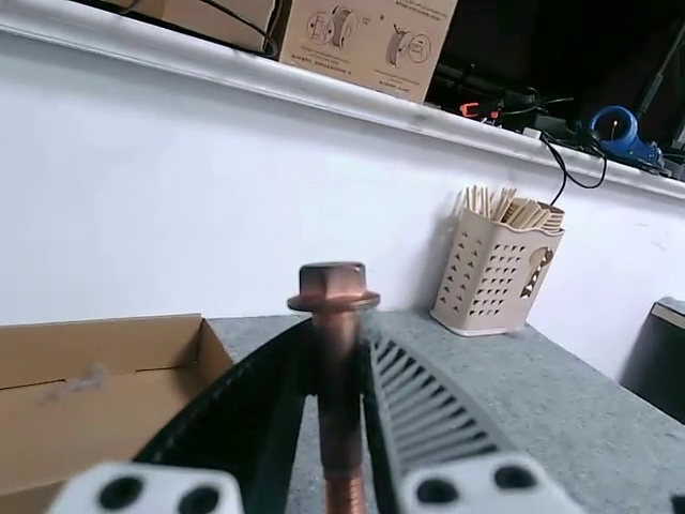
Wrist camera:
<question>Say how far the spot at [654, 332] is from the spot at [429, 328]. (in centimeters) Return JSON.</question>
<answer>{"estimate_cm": 80.3}</answer>
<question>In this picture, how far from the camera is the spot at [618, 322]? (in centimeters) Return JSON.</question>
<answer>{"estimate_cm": 102.5}</answer>
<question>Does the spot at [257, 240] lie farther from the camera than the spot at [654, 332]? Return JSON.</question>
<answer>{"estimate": false}</answer>
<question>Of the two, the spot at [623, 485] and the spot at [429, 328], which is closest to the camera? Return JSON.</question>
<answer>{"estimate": "spot at [623, 485]"}</answer>
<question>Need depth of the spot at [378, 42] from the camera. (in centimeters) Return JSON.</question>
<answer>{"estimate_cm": 57.2}</answer>
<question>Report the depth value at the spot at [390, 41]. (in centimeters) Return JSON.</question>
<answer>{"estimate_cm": 57.8}</answer>
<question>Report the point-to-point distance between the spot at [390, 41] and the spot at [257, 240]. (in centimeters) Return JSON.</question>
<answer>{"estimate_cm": 29.0}</answer>
